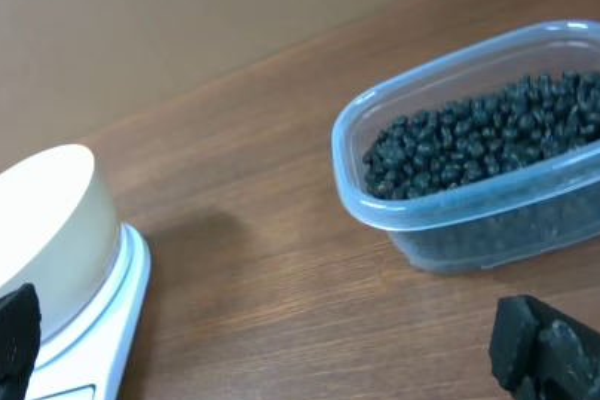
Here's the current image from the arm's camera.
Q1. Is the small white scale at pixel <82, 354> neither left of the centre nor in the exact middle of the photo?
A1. no

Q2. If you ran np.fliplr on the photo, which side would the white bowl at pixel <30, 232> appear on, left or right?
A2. right

